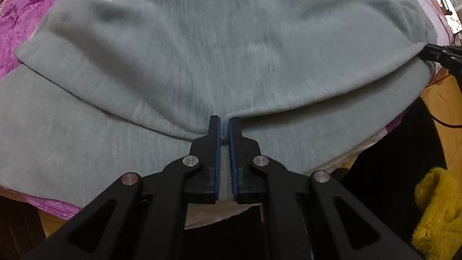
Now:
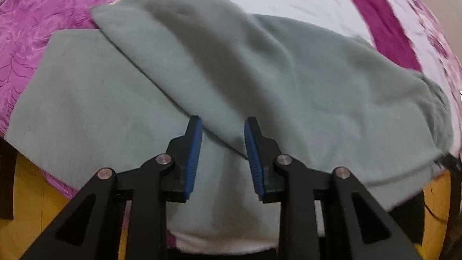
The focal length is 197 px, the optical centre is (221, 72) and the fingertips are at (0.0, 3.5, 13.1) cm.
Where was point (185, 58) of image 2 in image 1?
[77, 56]
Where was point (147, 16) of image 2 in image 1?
[52, 35]
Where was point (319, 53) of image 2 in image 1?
out of view
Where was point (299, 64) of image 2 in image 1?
[180, 12]
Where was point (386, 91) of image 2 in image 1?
[308, 0]
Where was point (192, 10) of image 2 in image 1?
[67, 15]
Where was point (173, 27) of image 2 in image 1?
[66, 35]
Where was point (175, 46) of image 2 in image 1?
[71, 50]
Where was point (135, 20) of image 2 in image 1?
[44, 42]
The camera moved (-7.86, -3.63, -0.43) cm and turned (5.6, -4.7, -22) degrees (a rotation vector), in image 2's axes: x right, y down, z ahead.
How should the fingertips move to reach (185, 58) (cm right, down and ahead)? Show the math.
Match in image 1: (77, 56)
Lens distortion: too large to triangulate
Depth ≈ 15.7 cm
Right of the camera = (x - centre x) · depth / focal length = (185 - 221) · 15.7 / 197 = -2.9 cm
Down from the camera = (y - centre y) · depth / focal length = (58 - 72) · 15.7 / 197 = -1.1 cm
From the fingertips = (right, down, depth) - fingertips = (-2.9, -1.1, 15.7) - (0.0, 3.5, 13.1) = (-2.9, -4.6, 2.6) cm
Would closing now pinch that exact spot? no
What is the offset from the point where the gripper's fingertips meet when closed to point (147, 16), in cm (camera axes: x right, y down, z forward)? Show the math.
Match in image 1: (52, 35)
Lens distortion: too large to triangulate
Depth ≈ 17.4 cm
Right of the camera ≈ -7.1 cm
Down from the camera ≈ -5.3 cm
From the fingertips = (right, down, depth) - fingertips = (-7.1, -5.3, 17.4) - (0.0, 3.5, 13.1) = (-7.1, -8.8, 4.3) cm
Would closing now pinch that exact spot? no
